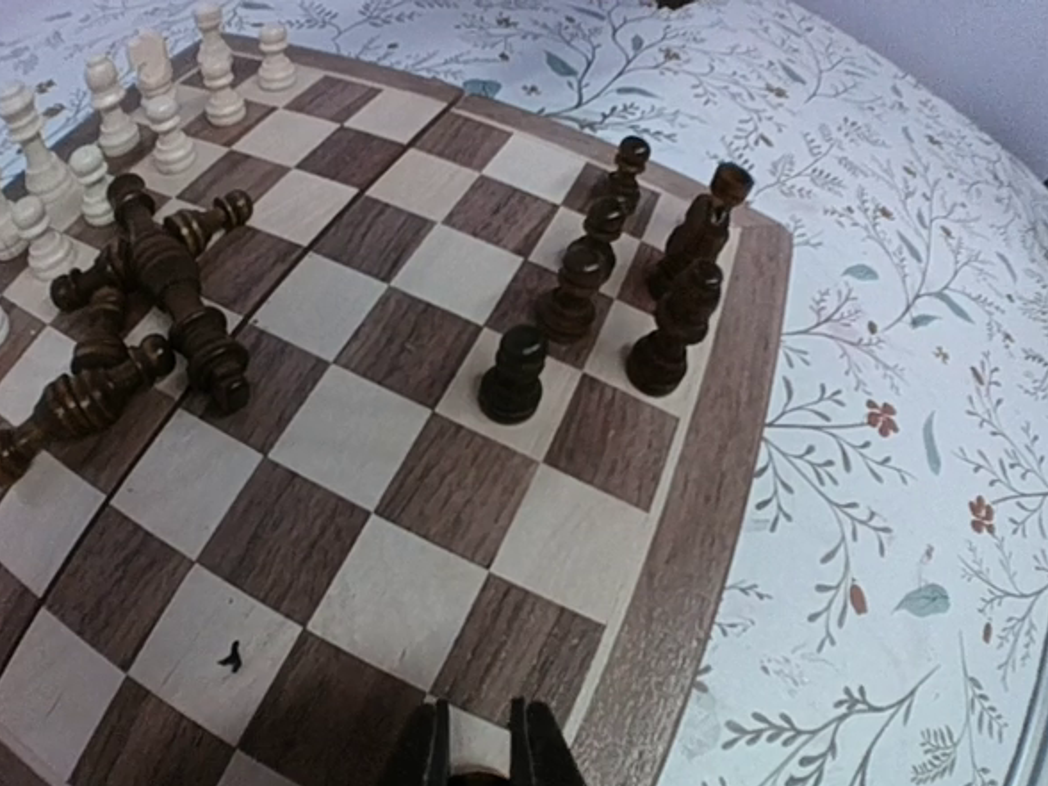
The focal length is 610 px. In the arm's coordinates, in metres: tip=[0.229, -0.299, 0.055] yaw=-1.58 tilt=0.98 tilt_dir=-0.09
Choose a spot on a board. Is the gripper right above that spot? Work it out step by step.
Board: at (394, 551)
Spot straight below the gripper: (464, 729)
Error right in the image ≈ -0.016 m
Error up in the image ≈ 0.039 m
Image right, in the arm's axes = (cos(yaw), sin(yaw)) = (cos(-1.58), sin(-1.58)) = (-0.009, -1.000)
Image up, in the arm's axes = (-sin(yaw), cos(yaw)) = (1.000, -0.009)
Move = error right × image right + error up × image up = -0.016 × (-0.009, -1.000) + 0.039 × (1.000, -0.009) = (0.039, 0.016) m
Target = tip + move = (0.229, -0.299) + (0.039, 0.016) = (0.268, -0.283) m
Distance to move = √(0.039² + 0.016²) = 0.042 m
Lined up (within 0.02 m)? 0.042 ≥ 0.02, so no
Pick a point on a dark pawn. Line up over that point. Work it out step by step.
Dark pawn: at (508, 387)
Spot straight below the gripper: (464, 729)
Error right in the image ≈ 0.007 m
Error up in the image ≈ 0.075 m
Image right, in the arm's axes = (cos(yaw), sin(yaw)) = (cos(-1.58), sin(-1.58)) = (-0.009, -1.000)
Image up, in the arm's axes = (-sin(yaw), cos(yaw)) = (1.000, -0.009)
Move = error right × image right + error up × image up = 0.007 × (-0.009, -1.000) + 0.075 × (1.000, -0.009) = (0.075, -0.008) m
Target = tip + move = (0.229, -0.299) + (0.075, -0.008) = (0.304, -0.307) m
Distance to move = √(0.075² + (-0.008)²) = 0.075 m
Lined up already (within 0.02 m)? 0.075 ≥ 0.02, so no
